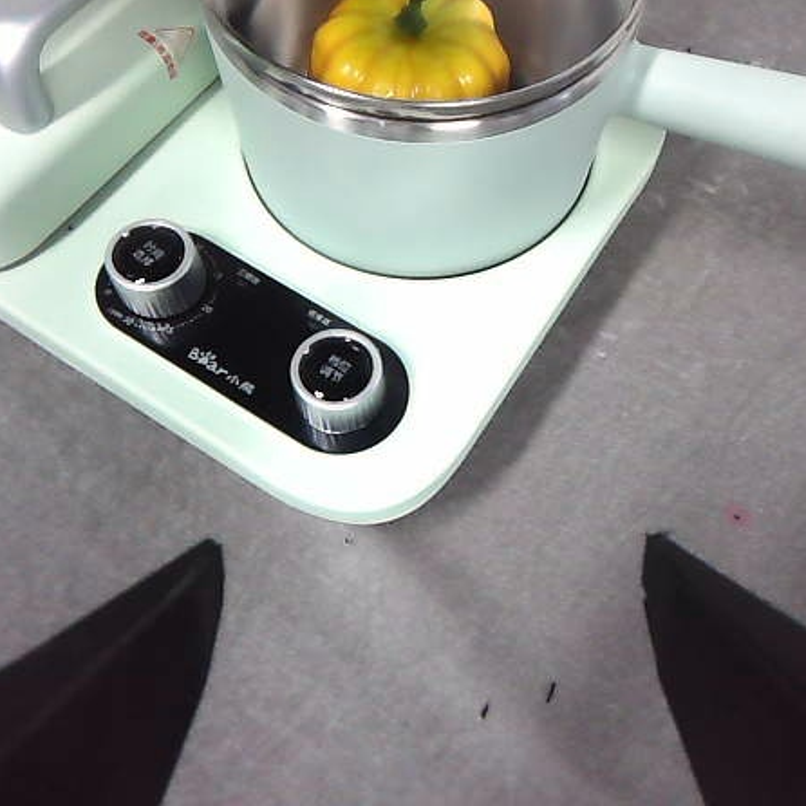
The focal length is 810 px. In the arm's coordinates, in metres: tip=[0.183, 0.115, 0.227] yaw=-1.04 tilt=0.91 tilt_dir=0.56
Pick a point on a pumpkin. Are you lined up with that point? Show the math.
Pumpkin: at (411, 46)
Where the gripper would land if lowered vertically: (443, 738)
Gap right in the picture ≈ -0.013 m
Gap up in the picture ≈ 0.231 m
Picture right, in the arm's axes = (cos(yaw), sin(yaw)) = (cos(-1.04), sin(-1.04)) = (0.506, -0.862)
Picture up, in the arm's axes = (-sin(yaw), cos(yaw)) = (0.862, 0.506)
Move = gap right * picture right + gap up * picture up = -0.013 * (0.506, -0.862) + 0.231 * (0.862, 0.506) = (0.193, 0.128) m
Goal = tip + move = (0.183, 0.115) + (0.193, 0.128) = (0.376, 0.243) m
Length of the move = sqrt(0.193^2 + 0.128^2) = 0.232 m
Lined up (within 0.02 m)? 0.232 >= 0.02, so no
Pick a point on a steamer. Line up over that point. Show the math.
Steamer: at (434, 183)
Where the gripper would land if lowered vertically: (443, 738)
Gap right in the picture ≈ -0.002 m
Gap up in the picture ≈ 0.158 m
Picture right, in the arm's axes = (cos(yaw), sin(yaw)) = (cos(-1.04), sin(-1.04)) = (0.506, -0.862)
Picture up, in the arm's axes = (-sin(yaw), cos(yaw)) = (0.862, 0.506)
Move = gap right * picture right + gap up * picture up = -0.002 * (0.506, -0.862) + 0.158 * (0.862, 0.506) = (0.135, 0.082) m
Goal = tip + move = (0.183, 0.115) + (0.135, 0.082) = (0.318, 0.197) m
Length of the move = sqrt(0.135^2 + 0.082^2) = 0.158 m
Lined up before the move (within 0.02 m)? 0.158 >= 0.02, so no
